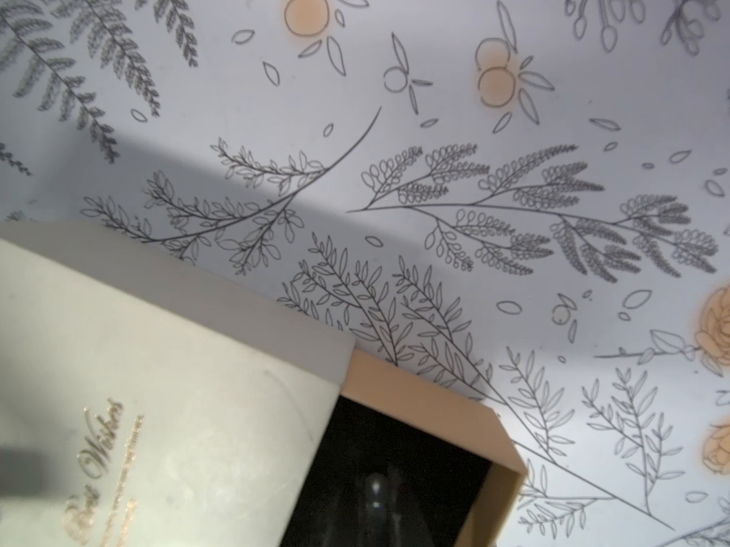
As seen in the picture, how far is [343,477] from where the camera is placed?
9.9 centimetres

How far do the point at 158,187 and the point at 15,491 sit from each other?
3.31 inches

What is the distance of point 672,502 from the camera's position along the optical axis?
115 mm

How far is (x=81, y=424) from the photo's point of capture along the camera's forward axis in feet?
0.276

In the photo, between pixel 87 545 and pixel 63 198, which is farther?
pixel 63 198

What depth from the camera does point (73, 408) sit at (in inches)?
3.29

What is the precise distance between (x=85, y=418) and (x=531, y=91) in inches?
5.60

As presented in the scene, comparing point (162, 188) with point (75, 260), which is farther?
point (162, 188)

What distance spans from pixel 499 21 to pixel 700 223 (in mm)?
82

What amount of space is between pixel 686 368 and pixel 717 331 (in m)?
0.014

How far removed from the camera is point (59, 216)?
0.115 m

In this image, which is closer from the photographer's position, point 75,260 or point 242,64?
point 75,260

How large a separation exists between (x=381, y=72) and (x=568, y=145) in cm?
5.8

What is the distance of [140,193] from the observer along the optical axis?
113 mm

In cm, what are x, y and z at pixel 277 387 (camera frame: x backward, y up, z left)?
(-8.0, -2.5, 2.0)

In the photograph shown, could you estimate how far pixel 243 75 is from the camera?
10.6 cm

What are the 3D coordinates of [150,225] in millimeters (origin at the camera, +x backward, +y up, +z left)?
(-114, 14, 69)

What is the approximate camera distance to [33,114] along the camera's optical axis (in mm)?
112

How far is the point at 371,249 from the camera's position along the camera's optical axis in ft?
0.362

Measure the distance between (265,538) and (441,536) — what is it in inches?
2.00

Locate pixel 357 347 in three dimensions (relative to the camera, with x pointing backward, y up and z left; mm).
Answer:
(-114, -23, 2)
